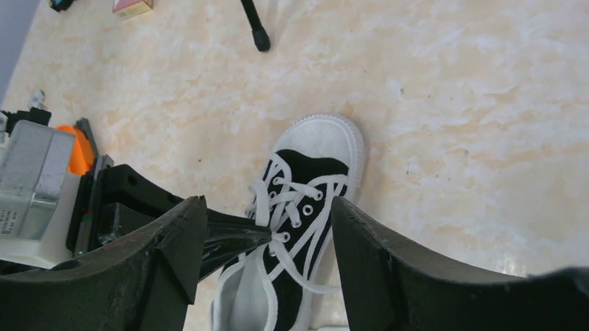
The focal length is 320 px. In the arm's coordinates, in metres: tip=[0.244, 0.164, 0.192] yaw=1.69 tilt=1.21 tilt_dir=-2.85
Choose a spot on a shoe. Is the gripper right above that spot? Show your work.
Shoe: at (267, 286)
Going straight down, the gripper lands at: (344, 231)
Gap right in the picture ≈ -0.048 m
Gap up in the picture ≈ -0.047 m
Picture right, in the arm's axes = (cos(yaw), sin(yaw)) = (cos(1.69), sin(1.69)) = (-0.119, 0.993)
Picture up, in the arm's axes = (-sin(yaw), cos(yaw)) = (-0.993, -0.119)
Move = gap right · picture right + gap up · picture up = -0.048 · (-0.119, 0.993) + (-0.047) · (-0.993, -0.119) = (0.052, -0.042) m
Goal = tip + move = (0.244, 0.164) + (0.052, -0.042) = (0.296, 0.122) m
Length of the move = √(0.052² + (-0.042)²) = 0.067 m
Lined up (within 0.02 m)? 0.067 ≥ 0.02, so no
